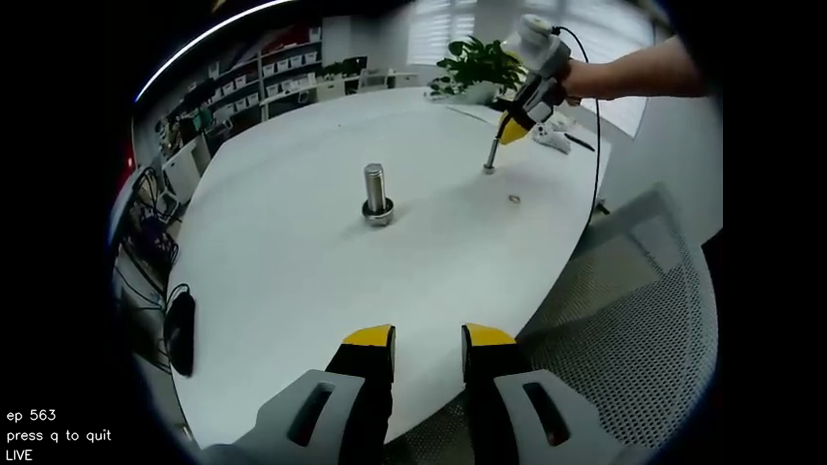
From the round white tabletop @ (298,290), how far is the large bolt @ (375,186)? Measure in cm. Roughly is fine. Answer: Straight line: 13cm.
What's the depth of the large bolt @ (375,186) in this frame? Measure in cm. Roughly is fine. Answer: I'd estimate 20cm.
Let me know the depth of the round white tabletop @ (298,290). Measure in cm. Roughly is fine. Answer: Roughly 17cm from the viewpoint.
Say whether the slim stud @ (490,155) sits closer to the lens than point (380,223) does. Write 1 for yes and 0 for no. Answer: 0
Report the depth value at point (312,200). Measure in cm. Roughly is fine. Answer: Close to 26cm.
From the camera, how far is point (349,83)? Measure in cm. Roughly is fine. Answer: Roughly 226cm.
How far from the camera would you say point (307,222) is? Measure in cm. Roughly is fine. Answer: Approximately 23cm.
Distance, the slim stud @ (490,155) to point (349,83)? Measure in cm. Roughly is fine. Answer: I'd say 311cm.
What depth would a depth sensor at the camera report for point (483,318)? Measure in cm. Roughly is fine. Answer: That's 17cm.
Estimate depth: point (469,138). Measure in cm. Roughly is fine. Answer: About 45cm.
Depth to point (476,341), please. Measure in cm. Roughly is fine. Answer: I'd say 9cm.
